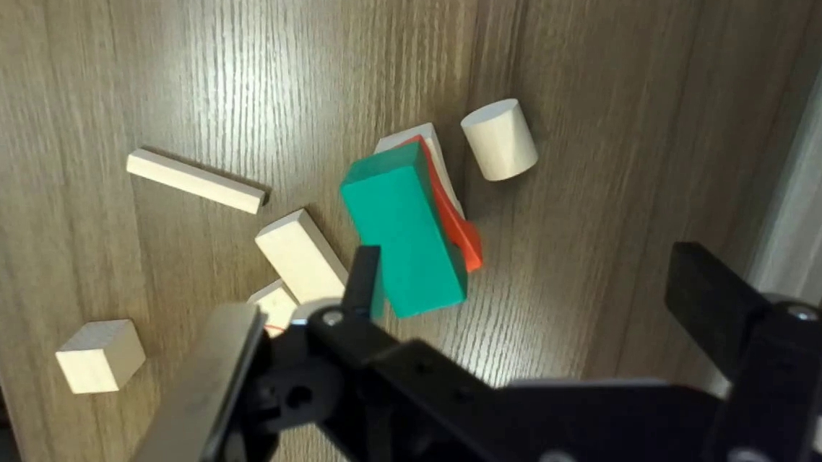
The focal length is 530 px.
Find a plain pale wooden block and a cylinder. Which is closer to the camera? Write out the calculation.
Plain pale wooden block: at (101, 356), depth: about 30.3 cm
Cylinder: at (496, 131), depth: about 24.5 cm
Compare the depths: 24.5 < 30.3
Answer: cylinder
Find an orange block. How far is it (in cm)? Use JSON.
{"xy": [461, 232], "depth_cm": 22.3}
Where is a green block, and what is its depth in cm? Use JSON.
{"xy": [387, 193], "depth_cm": 19.2}
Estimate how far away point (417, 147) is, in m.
0.207
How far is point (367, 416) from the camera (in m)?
0.096
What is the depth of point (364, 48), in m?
0.261
